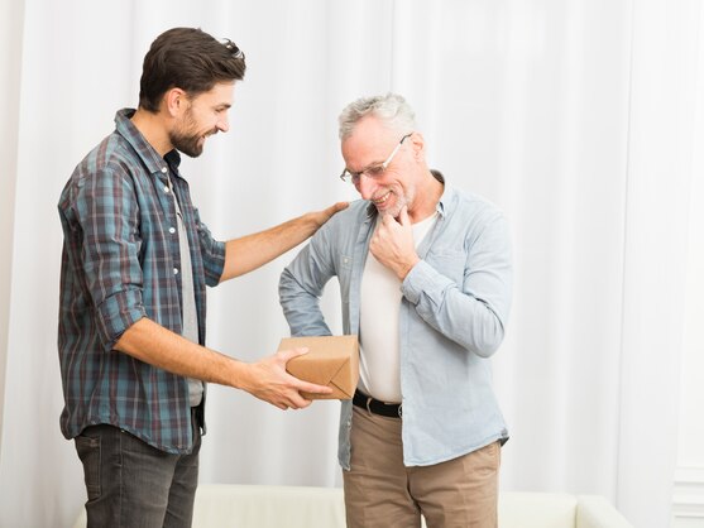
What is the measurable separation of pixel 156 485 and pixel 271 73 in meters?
1.39

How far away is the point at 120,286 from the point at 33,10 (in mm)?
1335

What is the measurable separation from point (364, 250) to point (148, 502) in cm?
70

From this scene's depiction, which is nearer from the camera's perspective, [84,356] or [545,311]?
[84,356]

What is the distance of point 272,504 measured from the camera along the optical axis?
2.51 meters

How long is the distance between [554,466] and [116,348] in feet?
5.23

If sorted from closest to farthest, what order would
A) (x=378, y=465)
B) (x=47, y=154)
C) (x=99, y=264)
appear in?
(x=99, y=264)
(x=378, y=465)
(x=47, y=154)

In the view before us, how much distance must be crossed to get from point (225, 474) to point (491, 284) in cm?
135

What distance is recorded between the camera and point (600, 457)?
268cm

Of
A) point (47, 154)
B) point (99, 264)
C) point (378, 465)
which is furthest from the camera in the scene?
point (47, 154)

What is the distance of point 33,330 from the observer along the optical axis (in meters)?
2.60

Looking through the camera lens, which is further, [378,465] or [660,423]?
[660,423]

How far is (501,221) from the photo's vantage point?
6.03ft

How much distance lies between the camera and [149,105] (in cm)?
178

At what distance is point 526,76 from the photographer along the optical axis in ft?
8.60

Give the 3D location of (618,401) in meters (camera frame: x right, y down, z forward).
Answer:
(0.84, 0.43, 2.66)

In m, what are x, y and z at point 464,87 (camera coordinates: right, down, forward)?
(0.35, -0.54, 2.62)

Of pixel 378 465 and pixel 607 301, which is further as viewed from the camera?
pixel 607 301

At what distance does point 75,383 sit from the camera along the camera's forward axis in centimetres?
168

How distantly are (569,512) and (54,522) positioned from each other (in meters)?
1.58

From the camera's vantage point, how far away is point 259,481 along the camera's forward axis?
270cm

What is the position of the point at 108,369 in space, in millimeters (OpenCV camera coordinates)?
(-481, 208, 1678)

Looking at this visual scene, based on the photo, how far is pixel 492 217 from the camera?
184 centimetres
